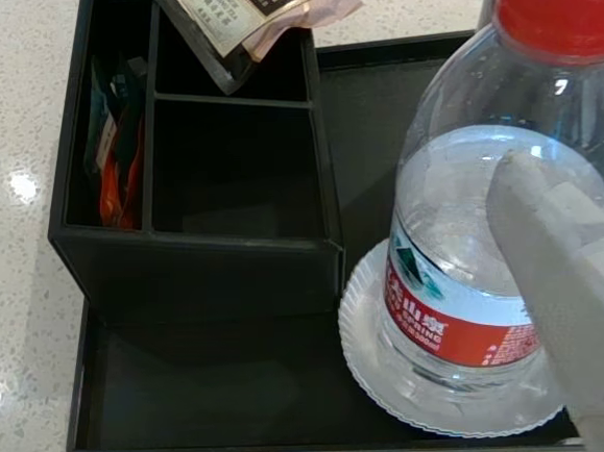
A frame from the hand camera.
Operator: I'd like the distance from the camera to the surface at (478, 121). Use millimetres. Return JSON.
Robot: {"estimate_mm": 189}
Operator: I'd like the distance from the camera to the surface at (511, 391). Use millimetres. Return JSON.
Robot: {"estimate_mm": 308}
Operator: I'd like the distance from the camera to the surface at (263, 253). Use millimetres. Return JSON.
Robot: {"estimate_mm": 289}
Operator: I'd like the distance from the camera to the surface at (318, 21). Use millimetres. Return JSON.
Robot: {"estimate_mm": 378}
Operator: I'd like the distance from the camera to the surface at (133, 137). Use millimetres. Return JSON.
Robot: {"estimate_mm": 326}
